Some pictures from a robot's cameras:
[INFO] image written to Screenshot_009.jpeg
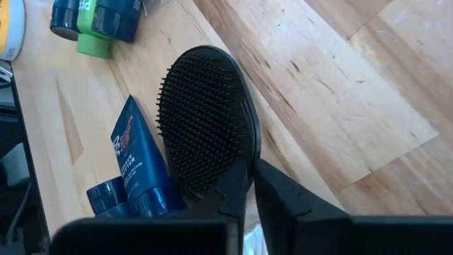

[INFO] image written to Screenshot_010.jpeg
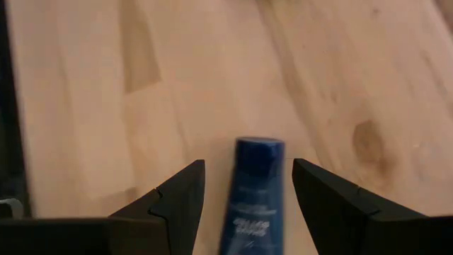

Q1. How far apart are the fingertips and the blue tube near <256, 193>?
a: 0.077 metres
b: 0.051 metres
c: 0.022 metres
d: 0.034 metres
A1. c

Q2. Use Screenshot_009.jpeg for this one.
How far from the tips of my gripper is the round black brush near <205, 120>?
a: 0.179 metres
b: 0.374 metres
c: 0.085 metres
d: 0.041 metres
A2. d

